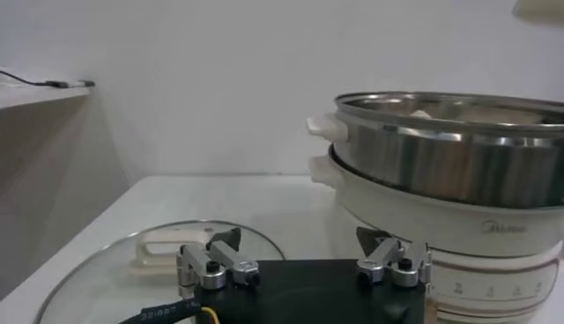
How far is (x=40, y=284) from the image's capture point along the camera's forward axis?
35.7 cm

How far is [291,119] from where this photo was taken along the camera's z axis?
0.670 meters

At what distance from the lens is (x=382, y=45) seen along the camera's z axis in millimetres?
622

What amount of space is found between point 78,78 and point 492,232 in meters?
0.775

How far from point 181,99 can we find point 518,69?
76.4 cm

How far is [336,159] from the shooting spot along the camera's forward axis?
371mm

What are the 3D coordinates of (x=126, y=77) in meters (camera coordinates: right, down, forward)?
(-0.345, -0.189, 0.626)

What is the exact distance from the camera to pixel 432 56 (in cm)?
63.3

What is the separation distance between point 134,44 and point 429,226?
64.3cm

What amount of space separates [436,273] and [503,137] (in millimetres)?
147

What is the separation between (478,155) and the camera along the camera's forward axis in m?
0.243

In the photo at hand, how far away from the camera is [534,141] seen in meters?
0.230

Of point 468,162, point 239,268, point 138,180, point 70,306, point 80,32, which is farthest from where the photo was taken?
point 138,180

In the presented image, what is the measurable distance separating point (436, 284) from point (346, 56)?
1.607 feet

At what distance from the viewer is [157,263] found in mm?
349

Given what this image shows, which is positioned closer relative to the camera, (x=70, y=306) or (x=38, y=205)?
(x=70, y=306)

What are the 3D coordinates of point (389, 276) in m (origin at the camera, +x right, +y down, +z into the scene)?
(0.057, 0.061, 0.157)

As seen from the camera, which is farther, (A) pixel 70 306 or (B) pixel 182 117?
(B) pixel 182 117

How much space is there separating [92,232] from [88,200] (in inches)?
11.83

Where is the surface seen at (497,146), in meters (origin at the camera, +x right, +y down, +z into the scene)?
(0.175, -0.015, 0.236)

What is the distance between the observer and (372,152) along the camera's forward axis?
304 mm

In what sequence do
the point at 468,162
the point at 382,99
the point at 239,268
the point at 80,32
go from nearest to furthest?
the point at 239,268, the point at 468,162, the point at 382,99, the point at 80,32
